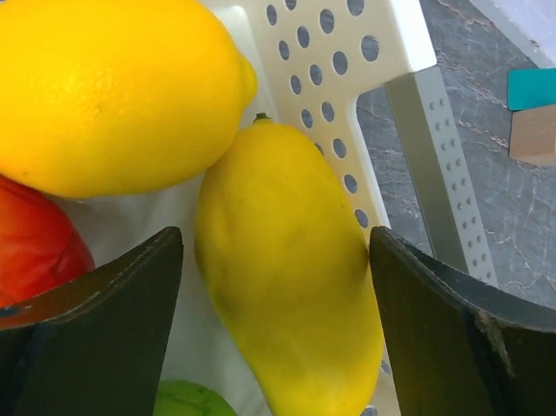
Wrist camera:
Query: Suppose the lemon and the wooden block at (546, 134) were shifted, keeping their distances from the camera, so it looked straight through both. Which would be in front, the wooden block at (546, 134) or the lemon?
Result: The lemon
Query: If the arm must grab whichever item is horizontally nearer the right edge of the image, which does it take, the lemon or the long yellow fruit at (287, 263)?
Result: The long yellow fruit
Query: In the OpenGL convention, where the camera looks down the negative z axis, which object has a z value nearer to zero, the wooden block at (546, 134) or the lemon?
Result: The lemon
Query: Suppose the wooden block at (546, 134) gets bumped leftward in the photo. Does that move it toward the centre?
Result: Yes
Query: Suppose the image were accidentally flipped horizontally. Would the lemon then show up to the left or right of the long yellow fruit at (287, 263)?
Result: Right
